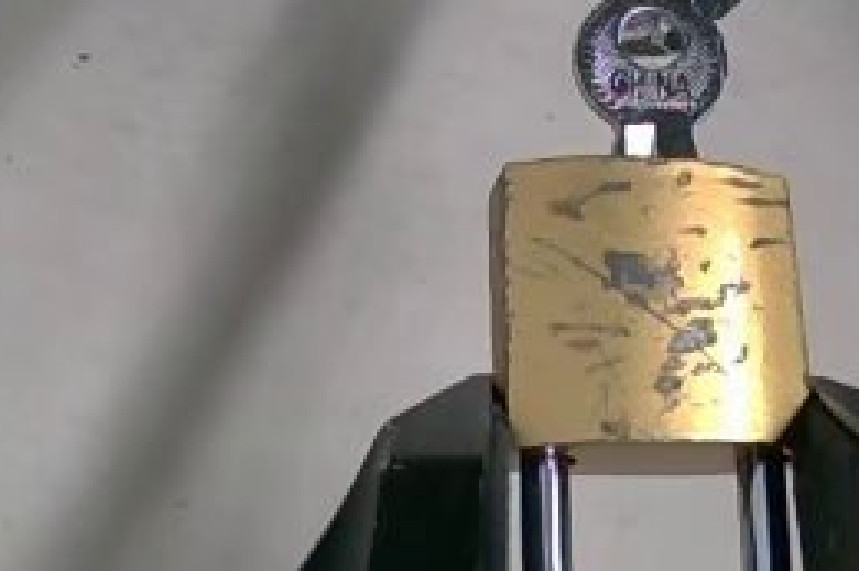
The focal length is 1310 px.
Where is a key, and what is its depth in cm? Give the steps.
Location: (645, 70)
Endpoints: (579, 72), (721, 72)
Size in pixels = 721 - 579 = 142 px
Real size: about 1.1 cm
Depth = focal length * real size / size in pixels = 1310 * 1.1 / 142 = 10.1 cm
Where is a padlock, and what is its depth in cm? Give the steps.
Location: (645, 295)
Endpoints: (496, 357), (803, 346)
Size in pixels = sqrt((803 - 496)^2 + (357 - 346)^2) = 307 px
Real size: about 2.2 cm
Depth = focal length * real size / size in pixels = 1310 * 2.2 / 307 = 9.4 cm
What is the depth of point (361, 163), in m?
0.196
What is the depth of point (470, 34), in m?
0.220
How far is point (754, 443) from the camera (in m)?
0.092
